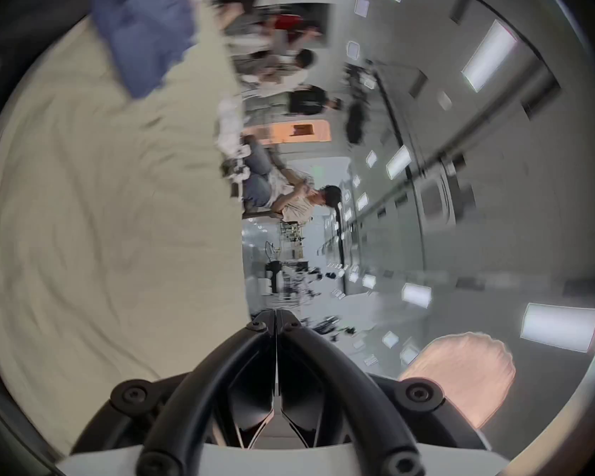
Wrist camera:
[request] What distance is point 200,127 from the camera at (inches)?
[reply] 23.3 in
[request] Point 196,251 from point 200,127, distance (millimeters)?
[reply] 443 mm
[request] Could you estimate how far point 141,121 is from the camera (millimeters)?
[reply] 299 mm
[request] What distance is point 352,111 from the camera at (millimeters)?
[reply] 6498 mm
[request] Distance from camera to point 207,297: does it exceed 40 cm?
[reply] Yes
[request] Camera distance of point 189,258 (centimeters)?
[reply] 54.0 cm
